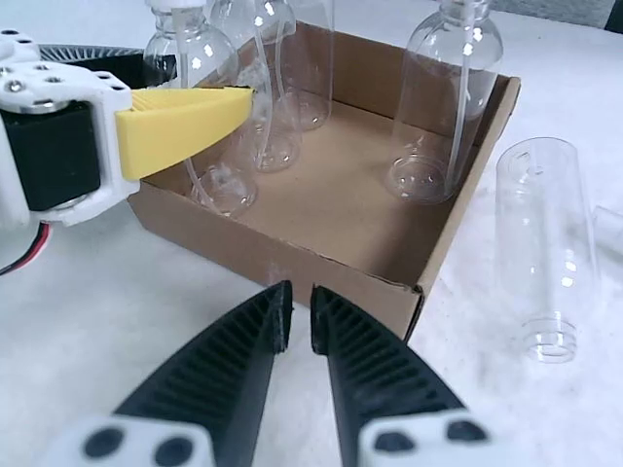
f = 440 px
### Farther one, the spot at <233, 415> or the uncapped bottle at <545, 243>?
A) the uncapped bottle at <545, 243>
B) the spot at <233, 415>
A

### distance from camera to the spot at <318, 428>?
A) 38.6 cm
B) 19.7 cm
B

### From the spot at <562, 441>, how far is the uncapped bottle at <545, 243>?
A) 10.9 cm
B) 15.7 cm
A

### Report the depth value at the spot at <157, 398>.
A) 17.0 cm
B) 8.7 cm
B

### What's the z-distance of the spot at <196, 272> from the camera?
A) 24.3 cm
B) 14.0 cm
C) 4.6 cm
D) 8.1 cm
A

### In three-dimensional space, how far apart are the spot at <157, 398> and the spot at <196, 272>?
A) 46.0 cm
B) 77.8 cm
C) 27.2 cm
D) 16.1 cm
D

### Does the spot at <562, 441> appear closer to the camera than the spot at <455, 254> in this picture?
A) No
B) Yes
B

